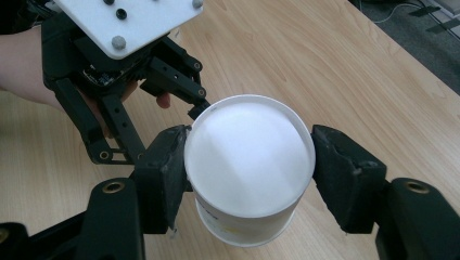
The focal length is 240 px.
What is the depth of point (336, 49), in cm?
35.5
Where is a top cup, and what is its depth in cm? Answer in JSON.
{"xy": [250, 157], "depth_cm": 9.0}
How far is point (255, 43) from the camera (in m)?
0.366
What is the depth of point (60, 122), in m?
0.315
